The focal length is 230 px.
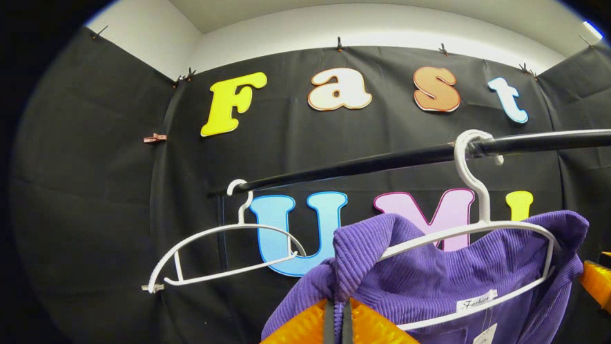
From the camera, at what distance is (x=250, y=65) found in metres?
0.942

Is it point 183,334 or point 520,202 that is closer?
point 520,202

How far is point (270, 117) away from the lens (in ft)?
2.708

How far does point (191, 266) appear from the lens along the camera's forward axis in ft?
2.453

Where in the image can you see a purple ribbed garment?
[448, 274]

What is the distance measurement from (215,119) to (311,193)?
55.9cm

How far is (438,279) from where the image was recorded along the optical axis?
146 millimetres

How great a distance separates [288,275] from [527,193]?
0.960 metres

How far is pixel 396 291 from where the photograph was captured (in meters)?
0.147

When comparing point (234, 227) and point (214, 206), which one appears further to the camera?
point (214, 206)

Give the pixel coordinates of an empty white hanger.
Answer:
(219, 247)

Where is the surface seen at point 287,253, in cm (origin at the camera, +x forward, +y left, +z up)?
(68.1, 6.6, -30.3)

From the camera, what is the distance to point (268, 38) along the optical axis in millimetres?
1069

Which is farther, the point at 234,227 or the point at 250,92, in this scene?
the point at 250,92

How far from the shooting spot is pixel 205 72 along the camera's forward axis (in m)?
1.002

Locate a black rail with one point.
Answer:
(551,141)

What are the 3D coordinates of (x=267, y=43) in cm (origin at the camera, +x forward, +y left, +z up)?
(104.4, 24.3, 83.1)

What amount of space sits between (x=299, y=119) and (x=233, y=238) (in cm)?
54.8

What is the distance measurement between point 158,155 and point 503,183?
4.689 feet

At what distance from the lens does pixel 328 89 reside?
81.9 centimetres
